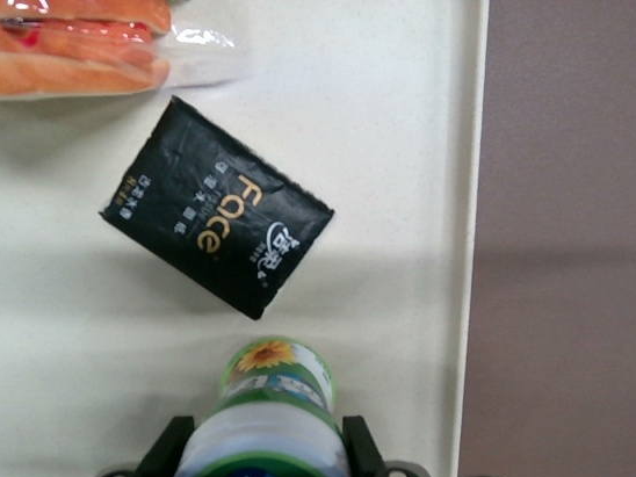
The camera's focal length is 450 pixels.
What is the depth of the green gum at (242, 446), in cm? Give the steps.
Actual size ≈ 4.3 cm
Endpoints: (186, 446), (344, 446)
Apparent size = 344 − 186 = 158 px
Depth = focal length × actual size ÷ apparent size = 450 × 4.3 ÷ 158 = 12.2 cm
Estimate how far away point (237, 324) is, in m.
0.203
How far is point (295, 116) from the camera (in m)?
0.185
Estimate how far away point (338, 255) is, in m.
0.196
